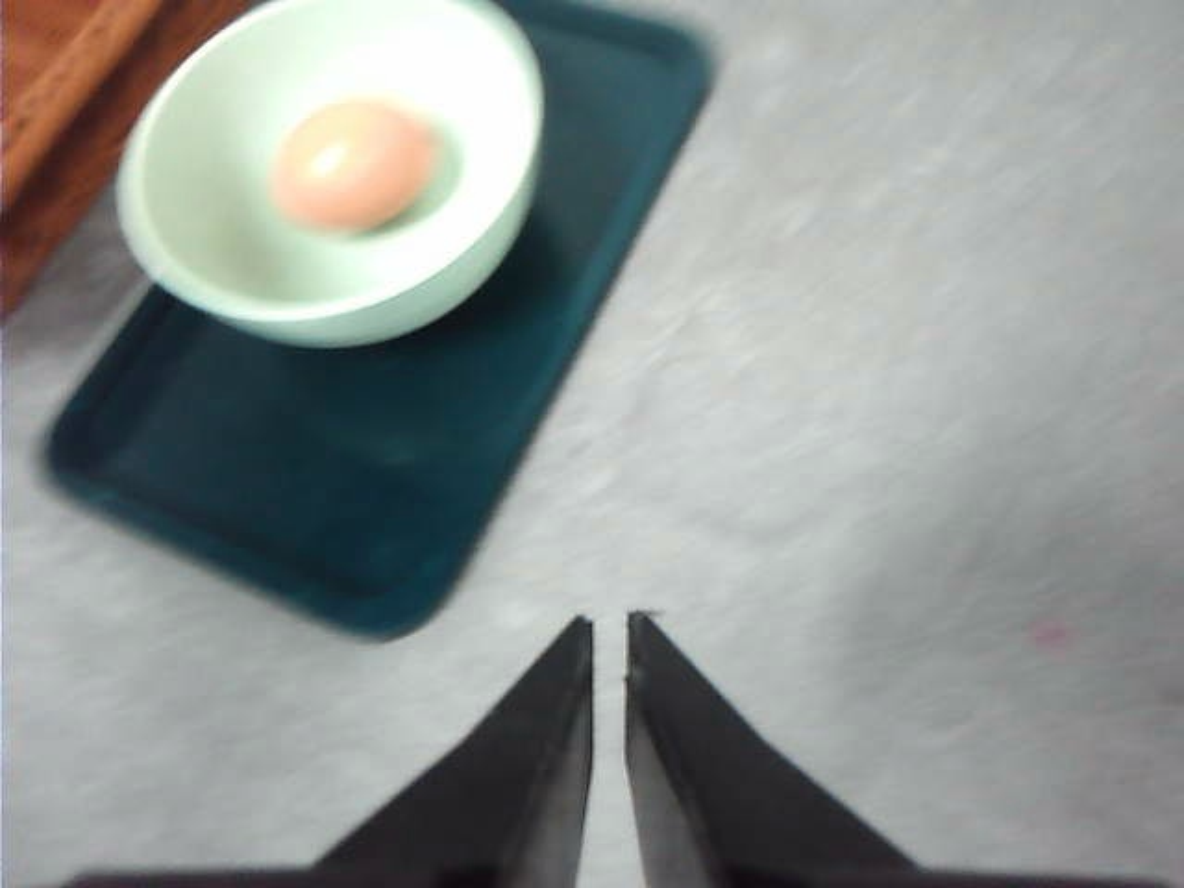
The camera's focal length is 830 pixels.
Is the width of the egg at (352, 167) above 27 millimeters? yes
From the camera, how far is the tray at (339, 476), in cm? 29.0
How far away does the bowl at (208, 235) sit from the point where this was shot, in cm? 28.1
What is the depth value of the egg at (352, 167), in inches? 11.3
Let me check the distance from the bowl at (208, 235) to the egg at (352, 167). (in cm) 5.3
